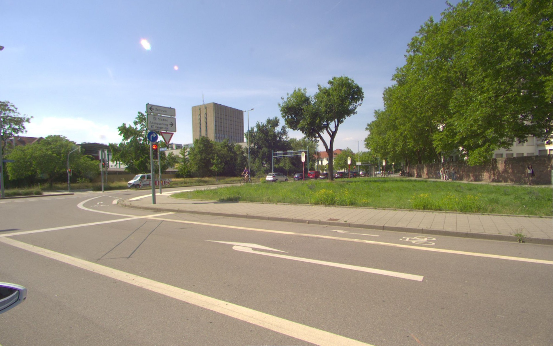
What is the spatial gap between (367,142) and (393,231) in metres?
60.9

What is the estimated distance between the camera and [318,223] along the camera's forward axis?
9206 millimetres

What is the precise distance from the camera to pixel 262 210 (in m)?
11.9

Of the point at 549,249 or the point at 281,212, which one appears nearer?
the point at 549,249

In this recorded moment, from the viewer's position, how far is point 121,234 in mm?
7831

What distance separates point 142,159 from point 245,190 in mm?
40559

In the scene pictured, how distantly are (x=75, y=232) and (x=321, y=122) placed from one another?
23184 millimetres

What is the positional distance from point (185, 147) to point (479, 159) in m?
57.0

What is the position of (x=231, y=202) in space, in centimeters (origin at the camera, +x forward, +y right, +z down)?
(1486, -238, 122)

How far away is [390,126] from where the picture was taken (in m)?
41.3

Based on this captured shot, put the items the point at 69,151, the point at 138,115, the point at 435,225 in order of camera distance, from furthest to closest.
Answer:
the point at 138,115 > the point at 69,151 > the point at 435,225

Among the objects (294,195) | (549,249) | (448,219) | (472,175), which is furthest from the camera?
(472,175)

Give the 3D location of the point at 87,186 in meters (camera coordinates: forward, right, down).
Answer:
(46.82, -31.34, 1.30)

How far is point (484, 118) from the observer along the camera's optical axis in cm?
2262

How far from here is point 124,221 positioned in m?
10.2

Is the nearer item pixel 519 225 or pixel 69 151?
pixel 519 225

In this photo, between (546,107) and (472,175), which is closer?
(546,107)

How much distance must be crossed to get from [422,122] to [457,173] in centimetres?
766

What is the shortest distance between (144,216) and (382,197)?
10.7m

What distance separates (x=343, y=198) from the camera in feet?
40.3

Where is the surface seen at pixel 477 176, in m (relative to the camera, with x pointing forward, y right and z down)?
(31.54, 22.36, -0.23)

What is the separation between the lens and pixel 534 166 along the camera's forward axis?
2412 centimetres

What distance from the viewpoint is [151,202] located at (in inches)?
641
